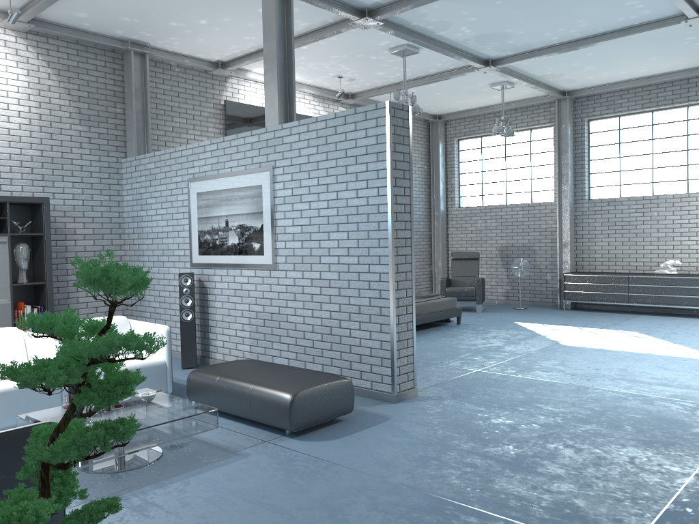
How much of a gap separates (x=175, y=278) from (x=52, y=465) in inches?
223

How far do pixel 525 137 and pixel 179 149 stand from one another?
758cm

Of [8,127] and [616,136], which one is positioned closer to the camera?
[8,127]

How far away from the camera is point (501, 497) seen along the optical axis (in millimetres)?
3172

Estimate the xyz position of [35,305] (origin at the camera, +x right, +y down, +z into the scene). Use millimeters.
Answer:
(-3601, 498, 6951)

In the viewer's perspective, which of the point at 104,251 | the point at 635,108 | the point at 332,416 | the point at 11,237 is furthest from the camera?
the point at 635,108

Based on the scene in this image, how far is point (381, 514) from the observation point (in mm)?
3008

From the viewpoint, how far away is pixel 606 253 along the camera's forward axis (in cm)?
1096

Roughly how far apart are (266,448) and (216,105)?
6.38 meters

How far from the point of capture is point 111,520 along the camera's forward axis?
119 inches

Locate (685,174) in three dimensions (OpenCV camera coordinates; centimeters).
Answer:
(567, -148, 1022)

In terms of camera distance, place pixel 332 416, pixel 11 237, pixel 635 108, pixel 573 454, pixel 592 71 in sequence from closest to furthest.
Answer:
1. pixel 573 454
2. pixel 332 416
3. pixel 11 237
4. pixel 592 71
5. pixel 635 108

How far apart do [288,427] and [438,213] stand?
9.50 metres

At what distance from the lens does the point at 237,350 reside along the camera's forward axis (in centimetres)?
647

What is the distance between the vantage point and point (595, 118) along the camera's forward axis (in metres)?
11.1

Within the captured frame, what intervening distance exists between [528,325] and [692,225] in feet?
11.2

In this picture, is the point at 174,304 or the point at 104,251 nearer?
the point at 174,304

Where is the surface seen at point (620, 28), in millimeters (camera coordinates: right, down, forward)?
(3472, -2992, 7746)

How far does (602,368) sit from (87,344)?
562 cm

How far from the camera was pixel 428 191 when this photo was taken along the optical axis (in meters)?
13.2

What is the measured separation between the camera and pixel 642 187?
10.7 metres

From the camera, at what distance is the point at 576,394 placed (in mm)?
5184

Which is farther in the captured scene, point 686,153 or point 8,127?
point 686,153
